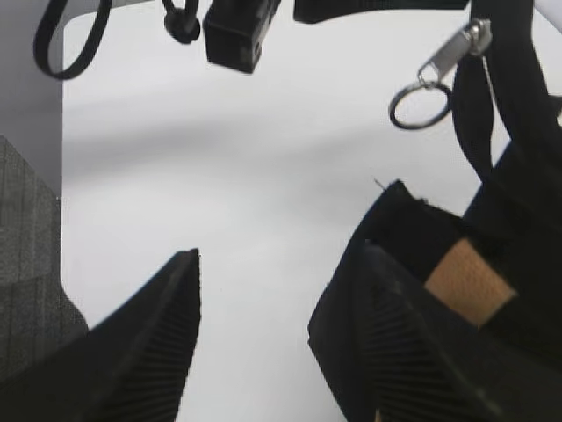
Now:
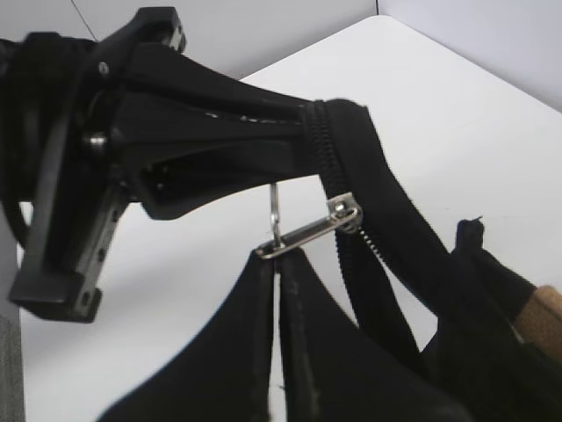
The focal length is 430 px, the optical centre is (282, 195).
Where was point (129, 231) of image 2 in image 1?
[195, 87]
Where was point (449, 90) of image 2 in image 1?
hidden
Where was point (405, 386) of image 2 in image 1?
on the gripper
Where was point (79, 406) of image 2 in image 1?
[137, 213]
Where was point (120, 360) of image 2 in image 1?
[177, 186]
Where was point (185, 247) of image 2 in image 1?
[246, 112]
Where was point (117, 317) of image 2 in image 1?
[177, 154]
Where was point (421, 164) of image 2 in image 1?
hidden
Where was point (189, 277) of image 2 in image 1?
[246, 137]
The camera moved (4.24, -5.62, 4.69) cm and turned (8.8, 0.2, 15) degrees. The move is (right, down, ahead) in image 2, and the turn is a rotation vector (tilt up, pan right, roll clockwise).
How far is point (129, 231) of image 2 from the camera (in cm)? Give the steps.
Same point in image 1: (195, 87)
Lens distortion: small
With the camera's turn undone = (195, 87) rotated by (-8.8, -0.2, -15) degrees = (179, 180)
Parallax in y = 180 - 231 = -51 px
Pixels from centre = 180 - 195 = -15 px
Depth = (focal length · move down - pixels from centre · move ahead) / parallax = (430 · (-5.62) - (-15) · 4.69) / (-51) = (-2416.6 - (-70.35)) / (-51) = -2346.25 / (-51) = 46.0 cm
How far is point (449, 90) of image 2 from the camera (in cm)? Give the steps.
Same point in image 1: hidden, so can't triangulate
Estimated depth ≈ 48.4 cm
